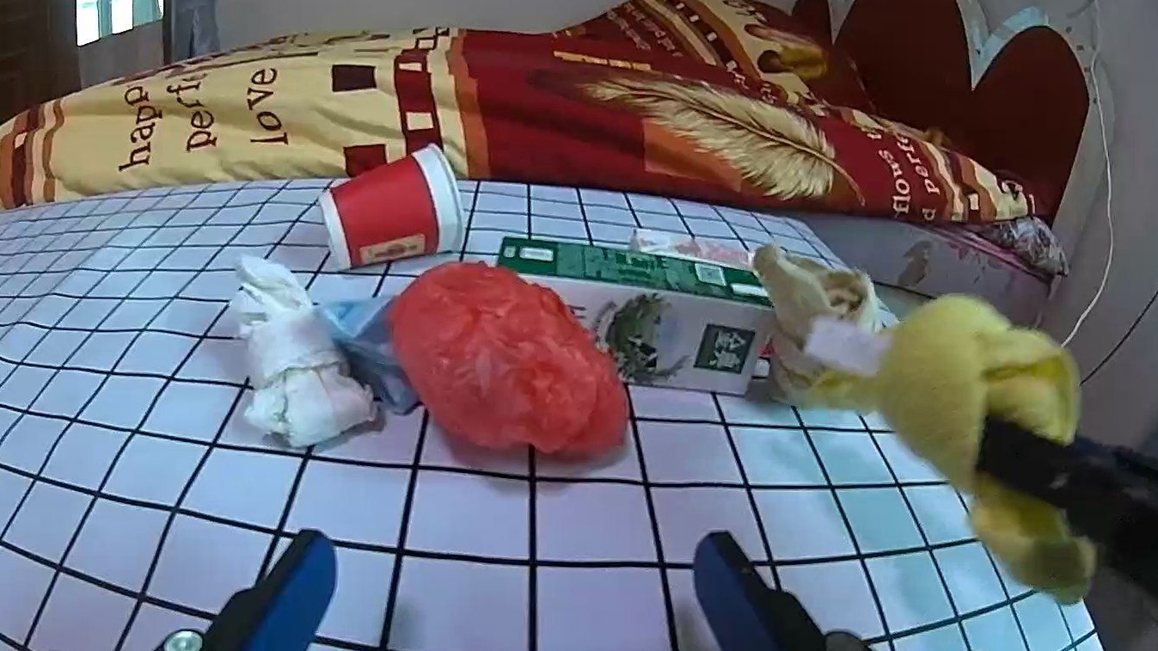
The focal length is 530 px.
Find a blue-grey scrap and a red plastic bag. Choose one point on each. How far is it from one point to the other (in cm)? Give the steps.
Blue-grey scrap: at (369, 336), depth ≈ 20.2 cm
Red plastic bag: at (506, 371), depth ≈ 16.5 cm
Offset in the image plane ≈ 5.7 cm
Depth offset = 20.2 − 16.5 = 3.7 cm
Straight-line distance = √(offset in the image plane² + depth offset²) = √(5.7² + 3.7²) = 6.8 cm
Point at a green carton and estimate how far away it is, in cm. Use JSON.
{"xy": [662, 319], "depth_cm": 22.4}
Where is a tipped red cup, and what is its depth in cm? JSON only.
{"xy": [390, 220], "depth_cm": 29.5}
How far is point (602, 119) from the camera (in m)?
0.466
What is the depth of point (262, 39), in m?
1.501
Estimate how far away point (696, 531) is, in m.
0.186
